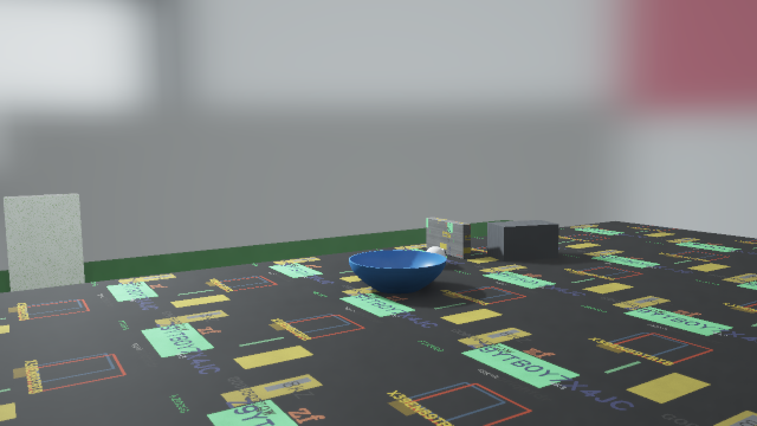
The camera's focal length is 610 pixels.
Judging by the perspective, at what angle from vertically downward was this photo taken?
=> 83 deg
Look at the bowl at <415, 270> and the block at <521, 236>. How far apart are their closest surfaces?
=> 16 centimetres
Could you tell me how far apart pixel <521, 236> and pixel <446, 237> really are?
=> 11 centimetres
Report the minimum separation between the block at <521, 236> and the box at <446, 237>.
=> 3 centimetres
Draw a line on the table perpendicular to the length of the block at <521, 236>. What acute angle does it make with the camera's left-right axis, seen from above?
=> 73 deg
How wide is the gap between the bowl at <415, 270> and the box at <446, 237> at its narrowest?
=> 14 centimetres
